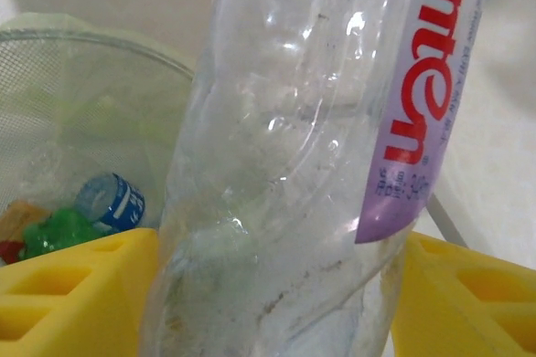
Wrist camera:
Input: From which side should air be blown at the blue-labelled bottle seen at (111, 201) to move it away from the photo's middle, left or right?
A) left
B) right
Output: B) right
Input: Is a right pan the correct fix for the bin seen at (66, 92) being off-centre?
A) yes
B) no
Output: B) no
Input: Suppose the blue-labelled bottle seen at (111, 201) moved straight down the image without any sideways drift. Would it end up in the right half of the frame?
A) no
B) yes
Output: A) no
